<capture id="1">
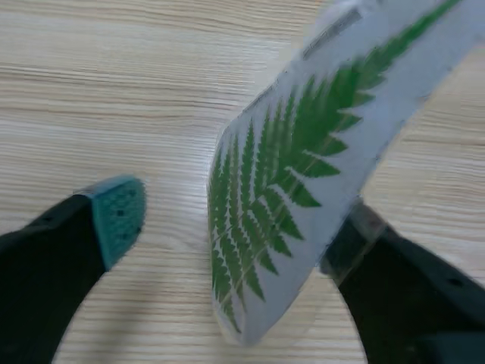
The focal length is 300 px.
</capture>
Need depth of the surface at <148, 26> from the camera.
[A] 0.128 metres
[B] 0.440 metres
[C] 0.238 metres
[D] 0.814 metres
[C] 0.238 metres
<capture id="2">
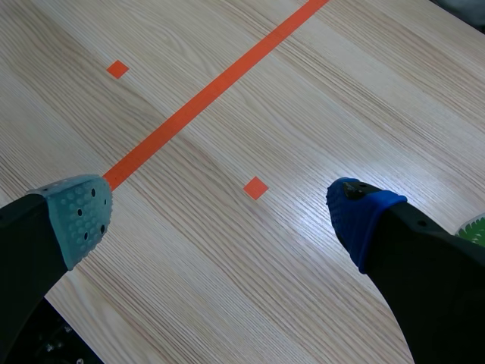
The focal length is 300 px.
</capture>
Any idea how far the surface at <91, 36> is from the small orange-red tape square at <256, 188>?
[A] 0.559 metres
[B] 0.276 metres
[B] 0.276 metres
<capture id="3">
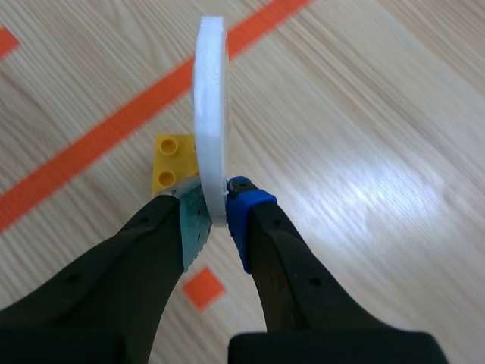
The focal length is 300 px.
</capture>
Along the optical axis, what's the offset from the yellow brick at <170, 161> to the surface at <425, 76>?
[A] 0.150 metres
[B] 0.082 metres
[B] 0.082 metres
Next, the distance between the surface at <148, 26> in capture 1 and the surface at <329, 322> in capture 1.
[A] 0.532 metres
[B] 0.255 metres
[B] 0.255 metres
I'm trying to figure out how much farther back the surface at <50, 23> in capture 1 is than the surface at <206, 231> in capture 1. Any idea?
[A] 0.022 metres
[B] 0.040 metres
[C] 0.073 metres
[B] 0.040 metres
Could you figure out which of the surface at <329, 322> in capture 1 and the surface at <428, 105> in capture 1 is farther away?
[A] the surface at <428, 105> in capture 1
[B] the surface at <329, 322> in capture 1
[A] the surface at <428, 105> in capture 1
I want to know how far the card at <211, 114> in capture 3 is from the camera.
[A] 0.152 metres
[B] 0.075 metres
[B] 0.075 metres
